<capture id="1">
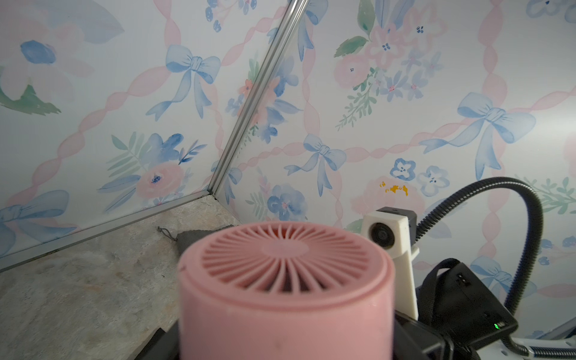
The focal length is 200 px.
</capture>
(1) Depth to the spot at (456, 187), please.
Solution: ~20.0 in
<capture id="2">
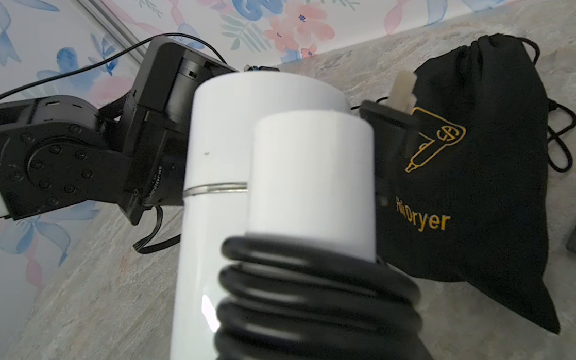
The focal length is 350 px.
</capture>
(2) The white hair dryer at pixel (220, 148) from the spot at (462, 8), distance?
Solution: ~20.7 in
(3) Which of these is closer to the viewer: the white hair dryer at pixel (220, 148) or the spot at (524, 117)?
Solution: the white hair dryer at pixel (220, 148)
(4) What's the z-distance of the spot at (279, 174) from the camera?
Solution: ~3.2 in
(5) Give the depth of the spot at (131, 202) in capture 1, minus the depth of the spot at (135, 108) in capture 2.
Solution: 10.9 in
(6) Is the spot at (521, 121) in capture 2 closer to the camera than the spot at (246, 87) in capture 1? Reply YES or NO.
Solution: YES
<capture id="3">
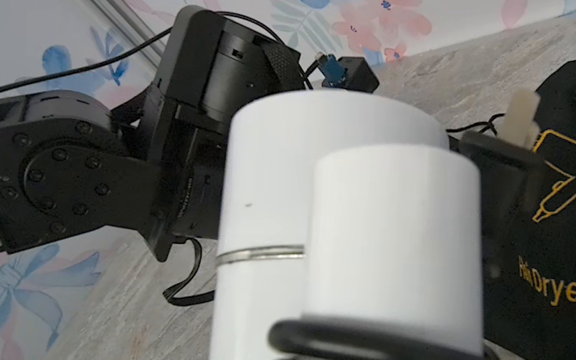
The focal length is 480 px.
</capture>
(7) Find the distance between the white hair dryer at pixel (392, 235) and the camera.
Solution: ~3.0 in
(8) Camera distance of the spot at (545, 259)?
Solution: ~10.7 in
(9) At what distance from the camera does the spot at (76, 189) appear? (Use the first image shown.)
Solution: ~15.5 in
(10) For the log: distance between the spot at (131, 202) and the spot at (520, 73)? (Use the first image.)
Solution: ~37.0 in
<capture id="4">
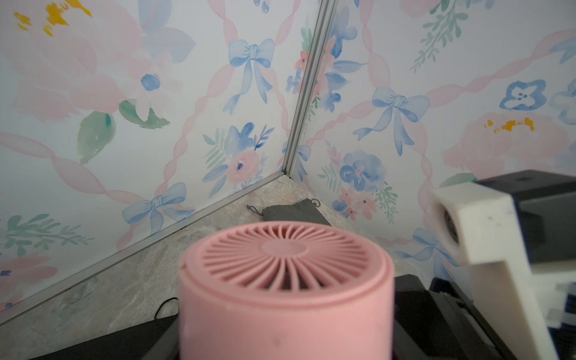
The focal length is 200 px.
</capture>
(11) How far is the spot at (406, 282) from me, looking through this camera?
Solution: ~5.4 in
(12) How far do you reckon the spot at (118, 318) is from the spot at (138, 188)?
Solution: ~9.0 in
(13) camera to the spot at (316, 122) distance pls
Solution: ~28.8 in
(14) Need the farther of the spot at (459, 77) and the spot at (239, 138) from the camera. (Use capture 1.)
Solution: the spot at (239, 138)
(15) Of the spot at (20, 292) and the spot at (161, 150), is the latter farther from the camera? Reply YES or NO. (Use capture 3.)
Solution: NO
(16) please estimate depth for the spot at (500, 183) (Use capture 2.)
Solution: ~10.4 in
